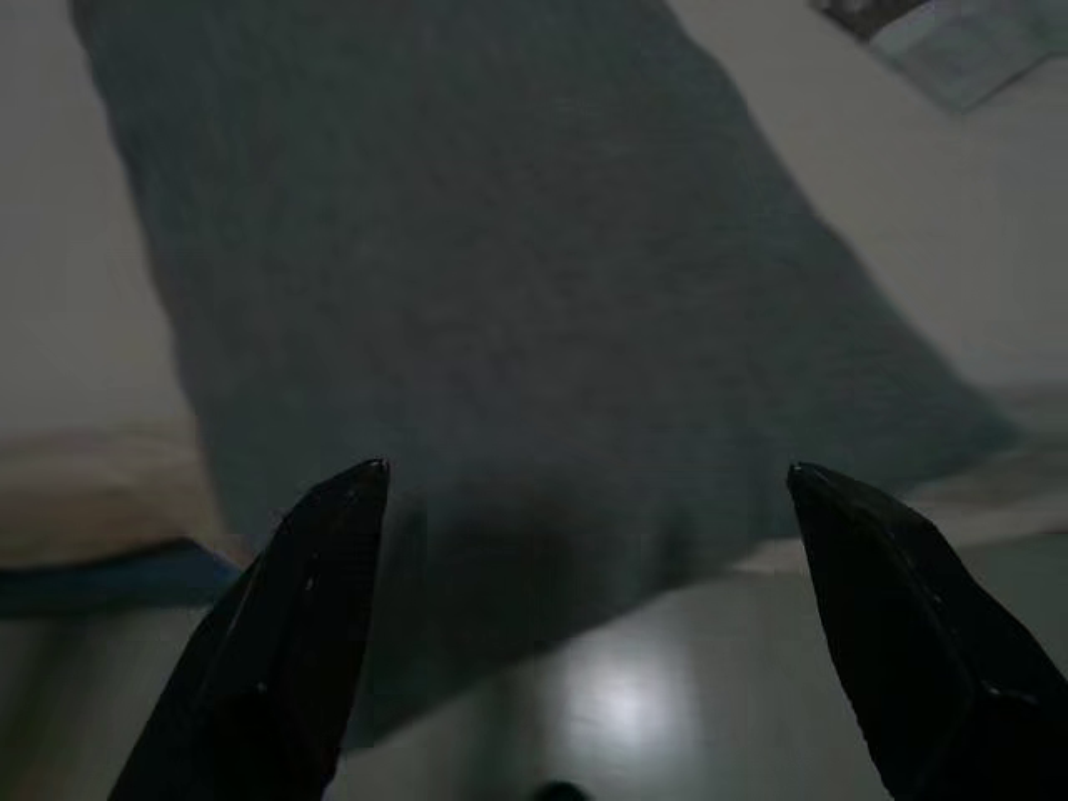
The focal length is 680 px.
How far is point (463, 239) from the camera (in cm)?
21.3
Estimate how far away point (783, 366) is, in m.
0.213
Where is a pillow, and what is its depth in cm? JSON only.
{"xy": [499, 282], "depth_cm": 20.8}
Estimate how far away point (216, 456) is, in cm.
18.8
